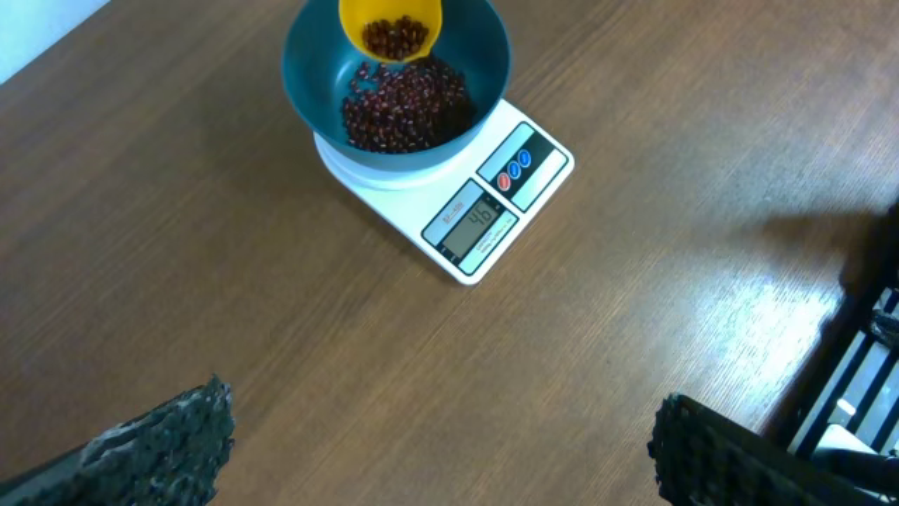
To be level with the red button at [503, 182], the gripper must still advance 0.314 m.
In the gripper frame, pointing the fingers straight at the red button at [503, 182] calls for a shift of 0.046 m right and 0.046 m down.
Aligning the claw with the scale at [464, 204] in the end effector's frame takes 0.012 m right and 0.062 m down.
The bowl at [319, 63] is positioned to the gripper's left.
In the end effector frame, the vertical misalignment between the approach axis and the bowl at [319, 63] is 0.048 m up.
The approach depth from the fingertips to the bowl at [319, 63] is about 0.331 m.
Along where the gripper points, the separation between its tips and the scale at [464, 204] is 0.299 m.
